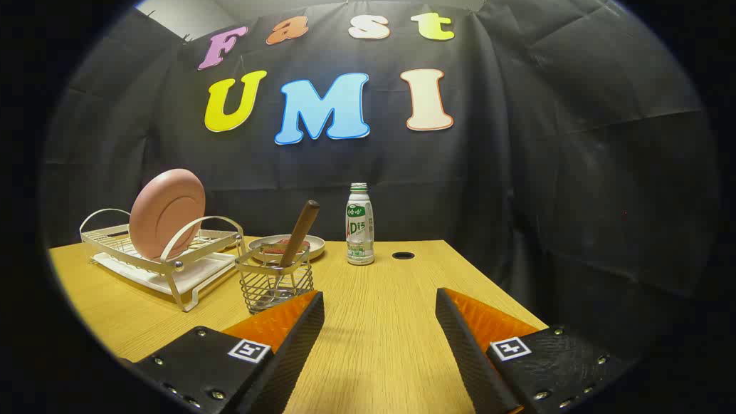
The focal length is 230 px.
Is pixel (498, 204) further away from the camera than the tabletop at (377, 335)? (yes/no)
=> yes
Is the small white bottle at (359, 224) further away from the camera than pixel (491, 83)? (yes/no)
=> no
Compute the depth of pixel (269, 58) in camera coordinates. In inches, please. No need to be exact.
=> 31 inches or so.
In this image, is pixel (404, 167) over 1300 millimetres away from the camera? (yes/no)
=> no
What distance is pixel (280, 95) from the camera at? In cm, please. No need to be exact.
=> Around 78 centimetres.
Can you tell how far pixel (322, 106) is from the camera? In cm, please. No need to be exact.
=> Close to 77 centimetres.
